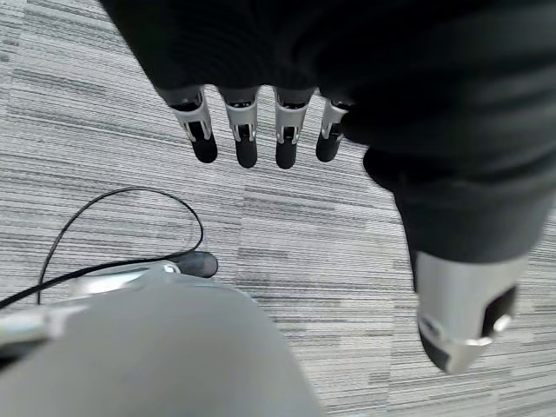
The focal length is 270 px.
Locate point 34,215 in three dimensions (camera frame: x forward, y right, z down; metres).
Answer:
(0.500, -0.460, -0.014)

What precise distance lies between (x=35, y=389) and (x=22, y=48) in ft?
2.144

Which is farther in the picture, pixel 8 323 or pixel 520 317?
pixel 520 317

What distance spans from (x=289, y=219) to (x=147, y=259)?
1.041 feet

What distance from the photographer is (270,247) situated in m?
0.634

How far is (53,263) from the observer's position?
19.87 inches

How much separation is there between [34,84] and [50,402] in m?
0.616

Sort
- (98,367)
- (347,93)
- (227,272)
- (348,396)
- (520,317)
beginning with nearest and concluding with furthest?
(347,93) → (98,367) → (227,272) → (348,396) → (520,317)

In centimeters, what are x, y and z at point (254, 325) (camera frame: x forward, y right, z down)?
(19.1, -2.1, 7.2)

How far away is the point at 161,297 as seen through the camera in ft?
0.593

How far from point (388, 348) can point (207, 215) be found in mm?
596

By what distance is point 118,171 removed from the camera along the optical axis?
0.541m

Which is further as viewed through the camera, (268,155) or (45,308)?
(268,155)

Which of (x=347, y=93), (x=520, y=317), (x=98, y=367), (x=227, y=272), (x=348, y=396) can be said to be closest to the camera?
(x=347, y=93)

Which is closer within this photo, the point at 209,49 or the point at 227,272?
the point at 209,49

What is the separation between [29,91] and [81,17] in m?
0.174

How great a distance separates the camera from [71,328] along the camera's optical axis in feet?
0.502

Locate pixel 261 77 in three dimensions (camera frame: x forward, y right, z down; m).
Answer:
(0.084, -0.007, -0.045)

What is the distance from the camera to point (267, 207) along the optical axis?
24.84 inches

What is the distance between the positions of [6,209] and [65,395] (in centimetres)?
54.8

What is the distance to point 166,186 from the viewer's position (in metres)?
0.567

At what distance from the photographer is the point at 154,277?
262 millimetres

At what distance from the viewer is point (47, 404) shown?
0.123m
